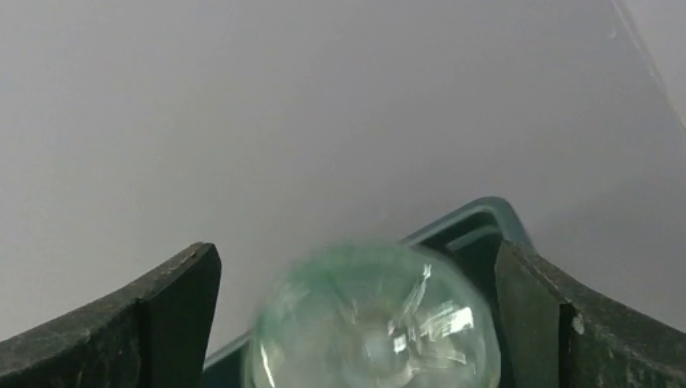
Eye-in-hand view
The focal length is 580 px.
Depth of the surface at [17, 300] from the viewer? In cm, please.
It's roughly 45.8 cm from the lens.
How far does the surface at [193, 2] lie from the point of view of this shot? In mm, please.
I'd say 376 mm.
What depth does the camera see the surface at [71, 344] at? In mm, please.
It's roughly 86 mm from the lens.
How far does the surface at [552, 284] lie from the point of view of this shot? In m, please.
Approximately 0.108 m.
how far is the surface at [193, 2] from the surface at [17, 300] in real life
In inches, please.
About 10.6 in apart.
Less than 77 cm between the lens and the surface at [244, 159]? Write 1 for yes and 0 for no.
1
